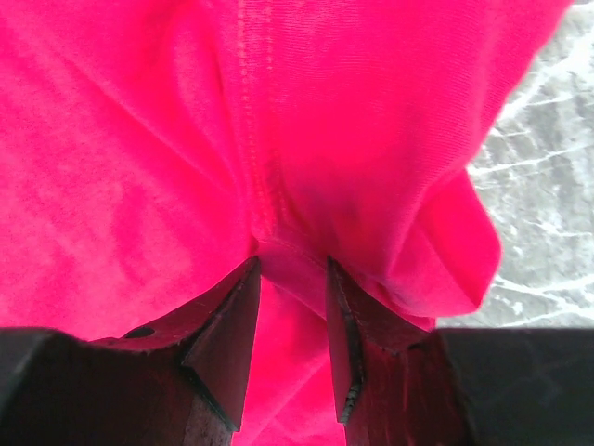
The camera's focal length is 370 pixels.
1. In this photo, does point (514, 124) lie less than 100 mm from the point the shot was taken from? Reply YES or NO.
NO
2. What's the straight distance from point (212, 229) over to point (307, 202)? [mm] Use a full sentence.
The actual distance between point (212, 229) and point (307, 202) is close to 52 mm.
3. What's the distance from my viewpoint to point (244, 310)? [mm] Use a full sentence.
Point (244, 310) has a depth from the camera of 117 mm.
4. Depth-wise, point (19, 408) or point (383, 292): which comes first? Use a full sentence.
Looking at point (19, 408) and point (383, 292), the camera sits closer to point (19, 408).
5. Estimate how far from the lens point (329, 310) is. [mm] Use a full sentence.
The estimated depth of point (329, 310) from the camera is 136 mm.
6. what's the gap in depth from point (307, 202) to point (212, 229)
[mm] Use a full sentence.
Measured from the camera, point (212, 229) sits behind point (307, 202) by 29 mm.
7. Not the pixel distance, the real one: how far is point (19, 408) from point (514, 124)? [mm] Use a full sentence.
Point (19, 408) and point (514, 124) sit about 168 mm from each other.
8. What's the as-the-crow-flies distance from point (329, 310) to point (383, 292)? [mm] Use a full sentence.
The estimated distance from point (383, 292) to point (329, 310) is 22 mm.
